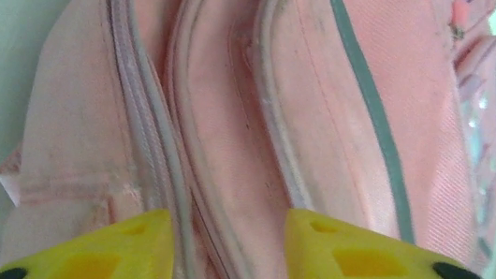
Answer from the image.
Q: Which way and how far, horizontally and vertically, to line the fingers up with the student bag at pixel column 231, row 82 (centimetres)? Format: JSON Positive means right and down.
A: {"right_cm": 0.1, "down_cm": -1.6}
